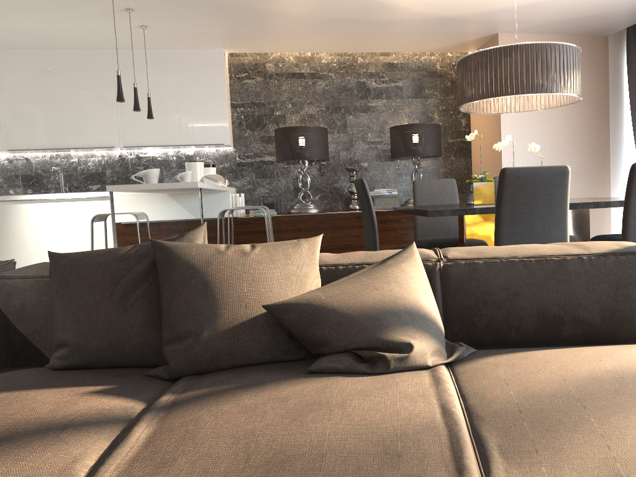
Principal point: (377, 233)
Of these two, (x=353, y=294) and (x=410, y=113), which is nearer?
(x=353, y=294)

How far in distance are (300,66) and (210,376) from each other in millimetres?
5599

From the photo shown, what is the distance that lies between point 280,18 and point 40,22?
2.10m

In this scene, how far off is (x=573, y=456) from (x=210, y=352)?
2.84 ft

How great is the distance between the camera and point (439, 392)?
1.16 meters

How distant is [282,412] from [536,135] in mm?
5418

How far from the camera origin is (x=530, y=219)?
2730 mm

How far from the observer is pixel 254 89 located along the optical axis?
634cm

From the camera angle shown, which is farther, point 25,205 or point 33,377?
point 25,205

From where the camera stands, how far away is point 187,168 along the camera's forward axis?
18.8 ft

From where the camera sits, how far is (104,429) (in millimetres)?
1085

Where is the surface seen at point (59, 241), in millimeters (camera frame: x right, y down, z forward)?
(-3173, 82, 5448)

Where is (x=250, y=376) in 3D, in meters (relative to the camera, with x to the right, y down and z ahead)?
(-0.30, 0.34, 1.28)

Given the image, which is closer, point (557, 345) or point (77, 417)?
point (77, 417)

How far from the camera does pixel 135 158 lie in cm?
615

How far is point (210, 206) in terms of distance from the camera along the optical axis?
566 cm

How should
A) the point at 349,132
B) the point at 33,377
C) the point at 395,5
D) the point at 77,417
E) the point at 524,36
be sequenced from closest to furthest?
1. the point at 77,417
2. the point at 33,377
3. the point at 395,5
4. the point at 524,36
5. the point at 349,132

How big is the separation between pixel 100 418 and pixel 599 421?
3.24 ft

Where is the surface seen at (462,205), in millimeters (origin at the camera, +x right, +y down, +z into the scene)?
(549, -177, 3558)

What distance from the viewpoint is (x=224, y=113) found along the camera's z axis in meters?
5.96

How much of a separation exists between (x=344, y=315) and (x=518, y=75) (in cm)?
241

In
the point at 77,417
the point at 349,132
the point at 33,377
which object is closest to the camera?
the point at 77,417

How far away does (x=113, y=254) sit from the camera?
158cm
